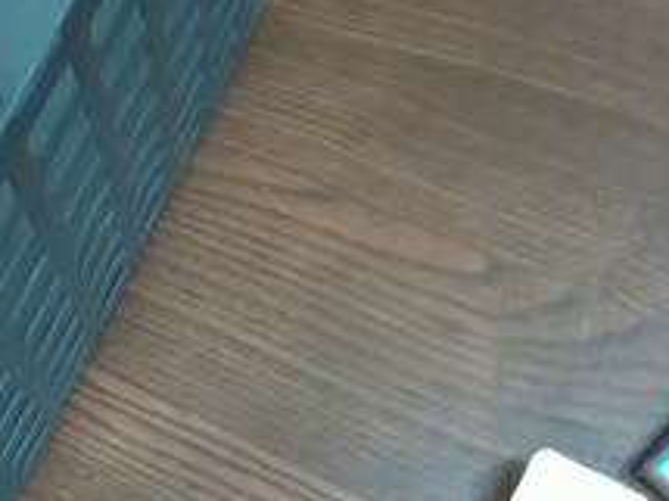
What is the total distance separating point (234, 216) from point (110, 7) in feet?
0.752

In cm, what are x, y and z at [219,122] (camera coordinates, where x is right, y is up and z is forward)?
(-5.7, 6.2, 49.8)

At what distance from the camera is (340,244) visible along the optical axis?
47.7cm

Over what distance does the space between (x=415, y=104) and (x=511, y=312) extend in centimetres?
11.0

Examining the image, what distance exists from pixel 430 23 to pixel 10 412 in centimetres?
29.4

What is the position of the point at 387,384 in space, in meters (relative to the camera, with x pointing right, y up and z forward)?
(0.021, -0.059, 0.453)

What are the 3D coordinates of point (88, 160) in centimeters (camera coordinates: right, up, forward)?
(-7.3, 2.7, 29.8)

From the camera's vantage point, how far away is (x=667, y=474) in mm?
417

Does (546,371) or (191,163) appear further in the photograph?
(191,163)

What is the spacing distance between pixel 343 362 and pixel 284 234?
0.066 metres

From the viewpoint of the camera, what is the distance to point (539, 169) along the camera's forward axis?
49.3 cm

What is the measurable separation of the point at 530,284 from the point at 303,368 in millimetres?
105

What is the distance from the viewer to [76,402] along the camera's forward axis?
1.459 feet

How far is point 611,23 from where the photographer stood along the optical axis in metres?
0.521

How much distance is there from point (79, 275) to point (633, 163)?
0.268m

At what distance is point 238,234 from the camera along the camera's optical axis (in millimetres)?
477

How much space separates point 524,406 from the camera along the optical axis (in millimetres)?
452

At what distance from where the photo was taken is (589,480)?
1.332ft

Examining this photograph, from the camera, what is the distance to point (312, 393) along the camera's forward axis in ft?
1.478
